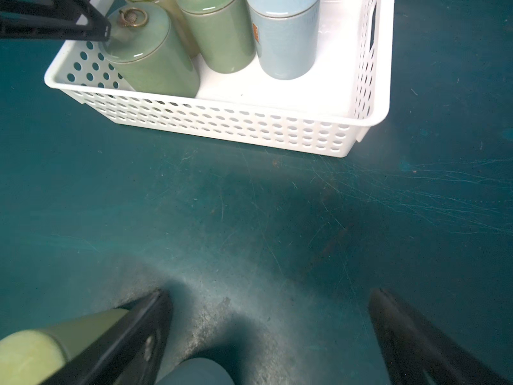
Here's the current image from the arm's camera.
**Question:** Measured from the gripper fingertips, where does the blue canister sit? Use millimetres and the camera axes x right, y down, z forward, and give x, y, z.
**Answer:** (21, -205, 124)

